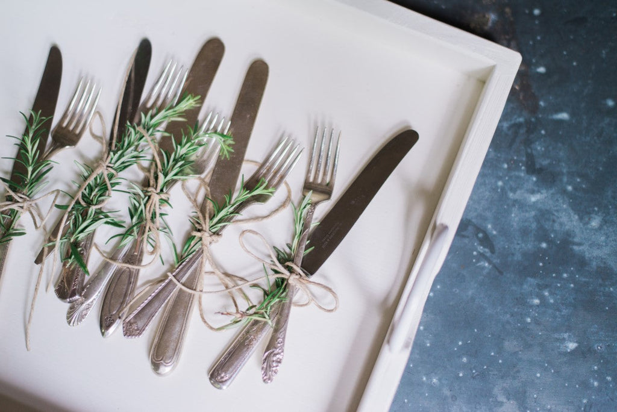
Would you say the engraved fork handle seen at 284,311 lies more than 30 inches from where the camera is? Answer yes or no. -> no
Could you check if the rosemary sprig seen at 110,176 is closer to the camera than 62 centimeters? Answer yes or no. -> yes
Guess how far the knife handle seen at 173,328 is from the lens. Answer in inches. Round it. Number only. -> 13
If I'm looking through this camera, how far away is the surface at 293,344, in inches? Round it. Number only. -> 13
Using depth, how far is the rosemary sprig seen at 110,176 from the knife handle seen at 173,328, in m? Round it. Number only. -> 0.12
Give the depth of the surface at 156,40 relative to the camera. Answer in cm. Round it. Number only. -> 35
